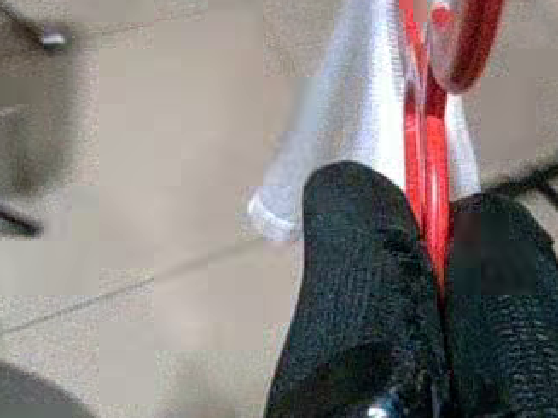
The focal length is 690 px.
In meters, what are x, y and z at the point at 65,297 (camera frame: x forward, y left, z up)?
(0.999, 0.287, -0.119)

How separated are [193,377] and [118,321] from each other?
0.134 metres

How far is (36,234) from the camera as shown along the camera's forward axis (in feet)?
3.482

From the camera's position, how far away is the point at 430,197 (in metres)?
0.094

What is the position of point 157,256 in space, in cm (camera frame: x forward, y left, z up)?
(101.5, 16.8, -6.6)

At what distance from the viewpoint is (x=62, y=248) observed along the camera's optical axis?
1.044 metres

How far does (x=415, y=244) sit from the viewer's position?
0.075 metres

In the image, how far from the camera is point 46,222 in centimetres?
107.5

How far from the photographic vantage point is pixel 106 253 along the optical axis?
102.6 centimetres

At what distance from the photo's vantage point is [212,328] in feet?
3.121

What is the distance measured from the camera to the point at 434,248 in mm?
87

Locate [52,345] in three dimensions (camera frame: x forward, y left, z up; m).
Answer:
(0.964, 0.293, -0.177)

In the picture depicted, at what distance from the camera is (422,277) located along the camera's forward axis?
7.1 centimetres

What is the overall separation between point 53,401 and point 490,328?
42.7 centimetres

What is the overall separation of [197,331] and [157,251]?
0.461 ft
